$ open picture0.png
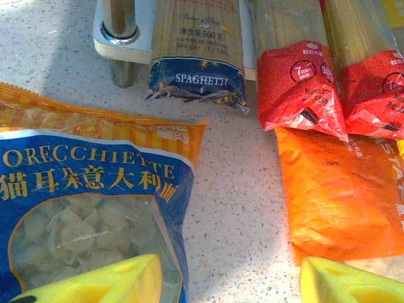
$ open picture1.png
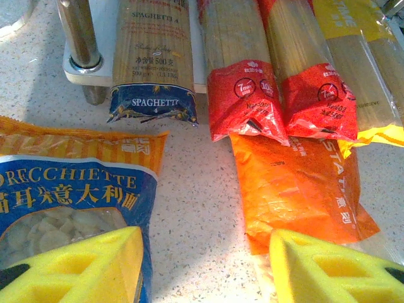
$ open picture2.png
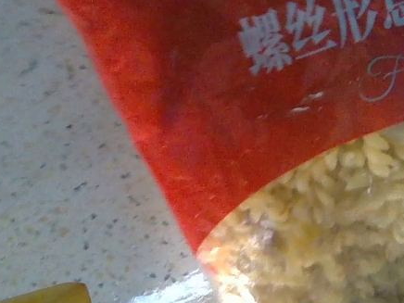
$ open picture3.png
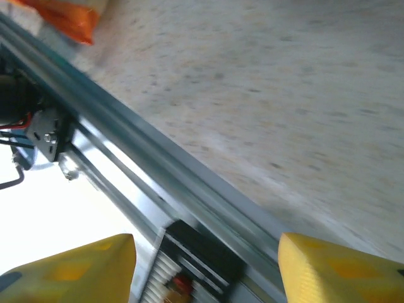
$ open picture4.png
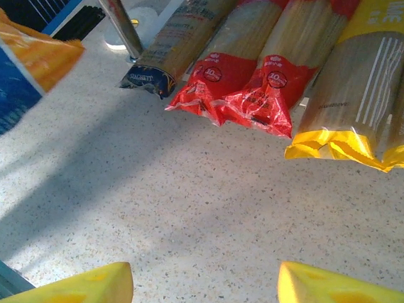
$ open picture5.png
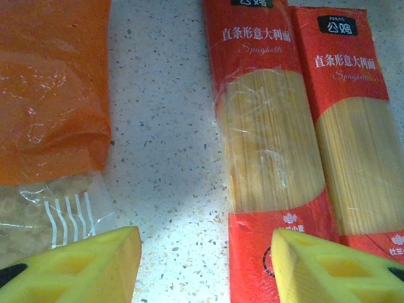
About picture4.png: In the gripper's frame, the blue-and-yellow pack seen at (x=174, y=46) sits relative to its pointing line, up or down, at 61 millimetres up.
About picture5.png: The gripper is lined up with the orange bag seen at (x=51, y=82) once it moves 99 millimetres to the left and 41 millimetres up.
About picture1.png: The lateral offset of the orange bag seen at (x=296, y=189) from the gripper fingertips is 95 millimetres to the right.
